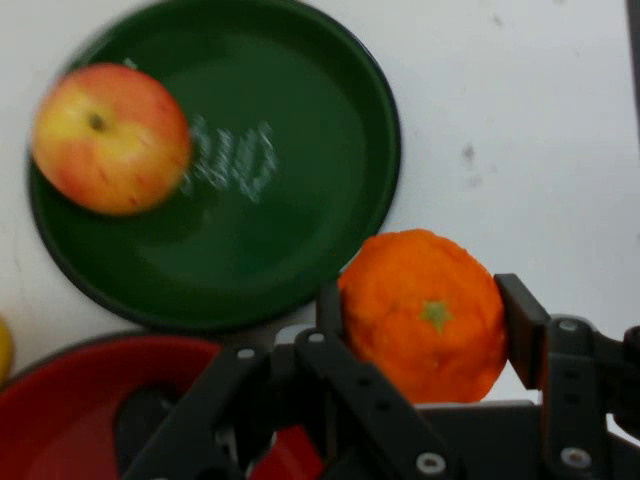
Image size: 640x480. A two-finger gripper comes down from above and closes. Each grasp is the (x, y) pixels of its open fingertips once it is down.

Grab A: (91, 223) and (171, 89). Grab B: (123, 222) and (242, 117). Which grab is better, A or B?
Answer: A

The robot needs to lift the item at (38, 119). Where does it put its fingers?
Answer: [[51, 193], [183, 101]]

